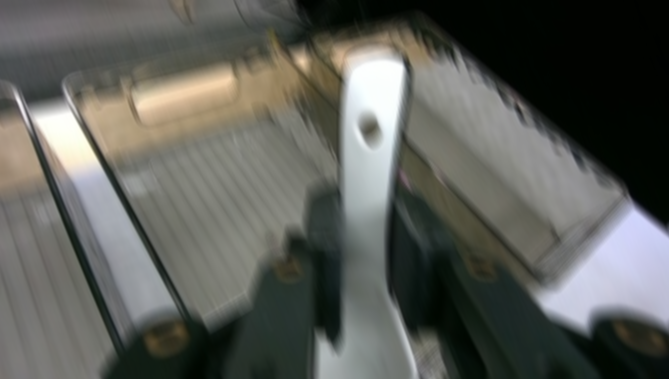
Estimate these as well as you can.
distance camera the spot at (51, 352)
About 19.3 centimeters.
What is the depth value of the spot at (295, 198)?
Approximately 29.0 centimeters.
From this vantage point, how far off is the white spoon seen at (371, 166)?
9.0 centimeters, roughly.
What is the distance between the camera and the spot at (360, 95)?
Approximately 8.8 centimeters.
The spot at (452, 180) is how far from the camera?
That's 34.8 centimeters.
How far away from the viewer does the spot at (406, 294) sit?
7.9 centimeters or so.
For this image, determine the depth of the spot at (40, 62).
Roughly 120.7 centimeters from the viewpoint.
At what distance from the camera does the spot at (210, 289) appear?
Approximately 23.3 centimeters.
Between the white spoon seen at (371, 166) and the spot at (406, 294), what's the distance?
That's roughly 3.3 centimeters.
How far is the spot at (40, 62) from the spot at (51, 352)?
Best guess: 145.2 centimeters.
